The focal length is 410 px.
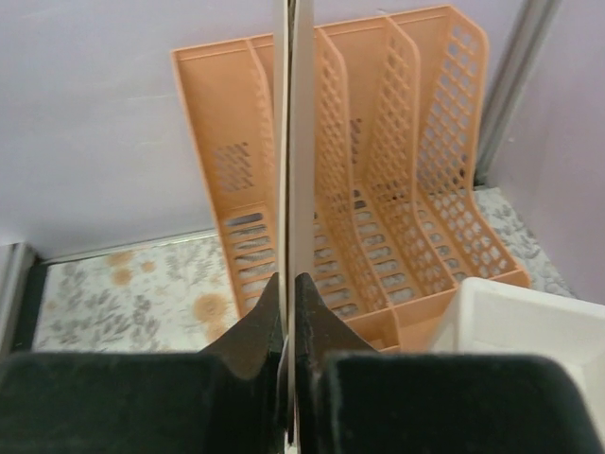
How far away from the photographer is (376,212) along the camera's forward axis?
627 millimetres

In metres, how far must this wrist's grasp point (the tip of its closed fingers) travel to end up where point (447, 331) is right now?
0.159

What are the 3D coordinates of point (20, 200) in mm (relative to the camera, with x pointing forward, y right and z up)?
(550, -388, 37)

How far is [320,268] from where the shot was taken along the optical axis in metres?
0.570

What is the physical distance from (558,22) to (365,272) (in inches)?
14.64

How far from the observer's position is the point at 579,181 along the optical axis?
0.501 meters

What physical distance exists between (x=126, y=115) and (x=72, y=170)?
0.379 ft

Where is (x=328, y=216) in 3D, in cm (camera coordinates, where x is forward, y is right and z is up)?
(58.4, 3.7, 1.5)

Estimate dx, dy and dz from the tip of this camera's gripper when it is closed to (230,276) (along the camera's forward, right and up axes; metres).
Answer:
(0.364, -0.087, -0.042)

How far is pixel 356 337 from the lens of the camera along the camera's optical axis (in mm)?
88

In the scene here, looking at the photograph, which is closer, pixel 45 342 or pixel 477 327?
pixel 477 327

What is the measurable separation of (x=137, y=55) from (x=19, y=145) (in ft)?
0.634

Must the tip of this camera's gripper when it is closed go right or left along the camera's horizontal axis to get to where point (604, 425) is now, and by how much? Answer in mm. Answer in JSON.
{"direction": "right", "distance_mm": 182}

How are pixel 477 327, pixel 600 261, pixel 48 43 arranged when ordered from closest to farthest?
1. pixel 477 327
2. pixel 48 43
3. pixel 600 261

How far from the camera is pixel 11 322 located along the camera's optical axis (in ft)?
1.747

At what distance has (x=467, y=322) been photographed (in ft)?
0.782

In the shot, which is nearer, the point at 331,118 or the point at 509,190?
the point at 331,118

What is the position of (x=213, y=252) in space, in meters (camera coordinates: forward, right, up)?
(0.597, -0.131, -0.037)

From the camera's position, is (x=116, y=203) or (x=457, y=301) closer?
(x=457, y=301)

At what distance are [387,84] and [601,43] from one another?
224 millimetres

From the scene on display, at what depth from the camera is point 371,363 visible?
3.3cm

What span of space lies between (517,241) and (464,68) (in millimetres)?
272

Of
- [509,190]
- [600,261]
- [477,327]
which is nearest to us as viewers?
[477,327]

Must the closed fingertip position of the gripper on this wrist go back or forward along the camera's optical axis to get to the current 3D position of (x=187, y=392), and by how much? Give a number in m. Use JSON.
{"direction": "back", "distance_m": 0.117}

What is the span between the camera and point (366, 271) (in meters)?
0.495

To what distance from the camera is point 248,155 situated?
22.28 inches

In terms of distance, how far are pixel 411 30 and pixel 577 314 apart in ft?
1.215
